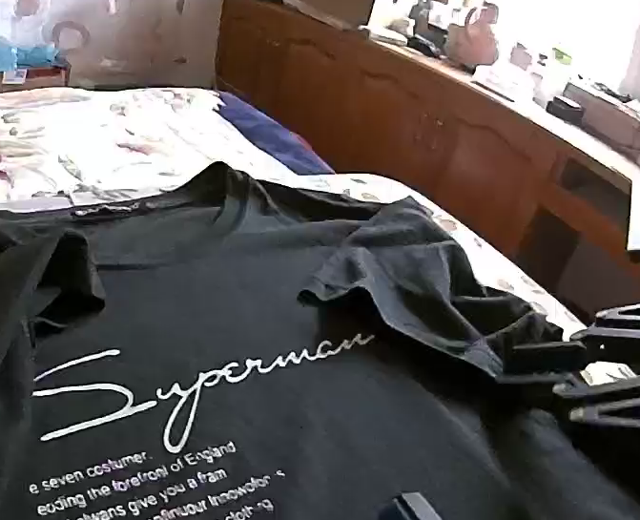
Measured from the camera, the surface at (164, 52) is 2.08 m away.
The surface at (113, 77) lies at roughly 1.99 m from the camera.
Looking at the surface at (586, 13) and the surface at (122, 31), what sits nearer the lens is the surface at (586, 13).
